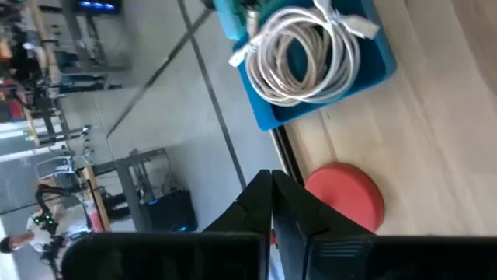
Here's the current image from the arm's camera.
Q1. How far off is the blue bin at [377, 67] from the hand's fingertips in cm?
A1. 35

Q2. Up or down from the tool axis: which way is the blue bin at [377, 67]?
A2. up

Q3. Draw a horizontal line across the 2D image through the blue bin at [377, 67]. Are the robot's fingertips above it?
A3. no

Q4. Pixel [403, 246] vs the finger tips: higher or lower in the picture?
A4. lower

